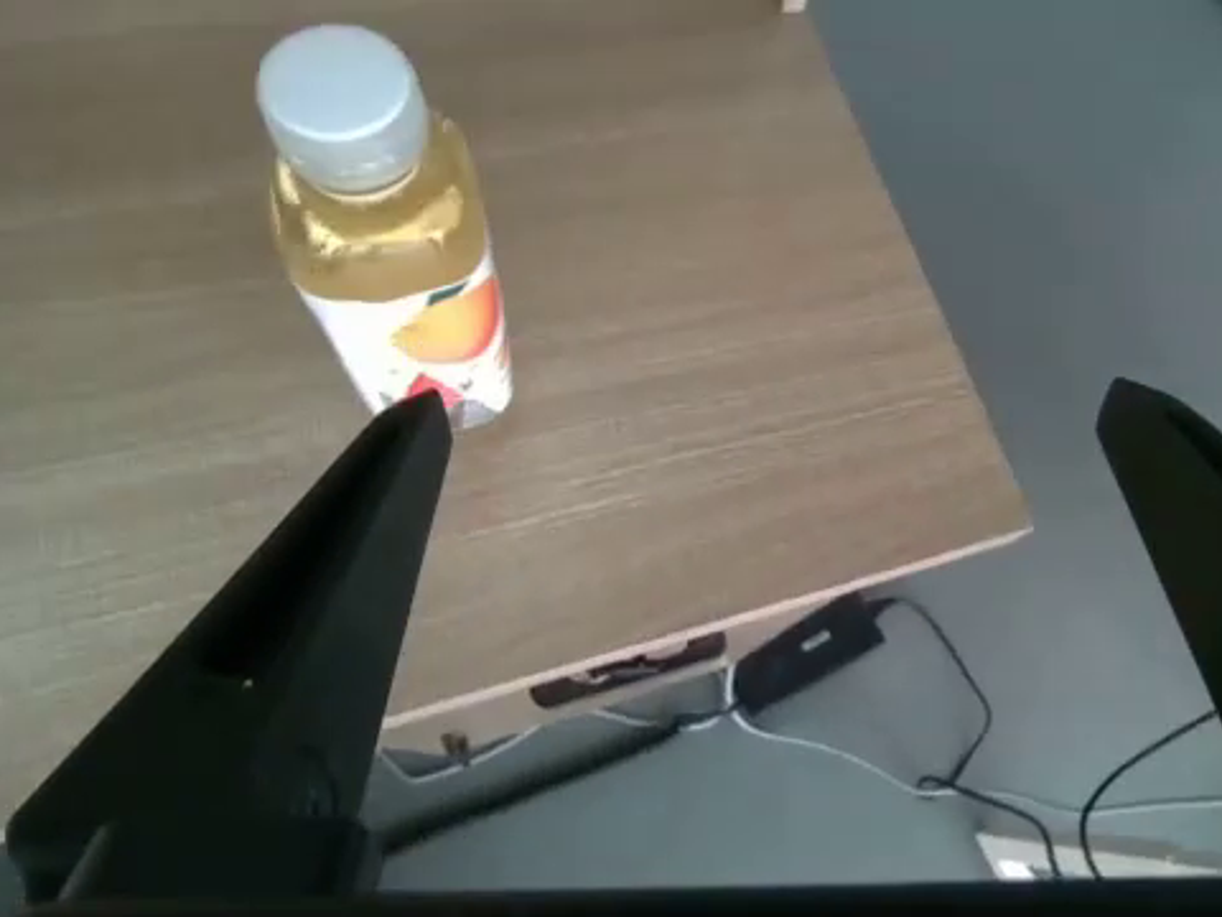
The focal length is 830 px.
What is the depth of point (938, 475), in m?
0.411
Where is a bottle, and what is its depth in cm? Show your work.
Pixel: (378, 194)
Edge pixels: (277, 249), (482, 208)
Size in the image = √((482 - 277)² + (249 - 208)²) = 209 px
True size ≈ 6.0 cm
Distance from the camera = focal length · true size / size in the image = 830 · 6.0 / 209 = 23.8 cm
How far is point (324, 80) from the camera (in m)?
0.204
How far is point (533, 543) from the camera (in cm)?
36.3
